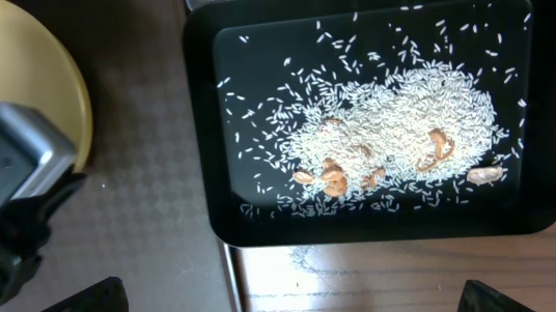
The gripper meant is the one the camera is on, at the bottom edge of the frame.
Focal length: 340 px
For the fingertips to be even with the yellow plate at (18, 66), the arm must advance 0.23 metres.
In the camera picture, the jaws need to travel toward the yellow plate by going up.
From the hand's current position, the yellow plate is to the left.
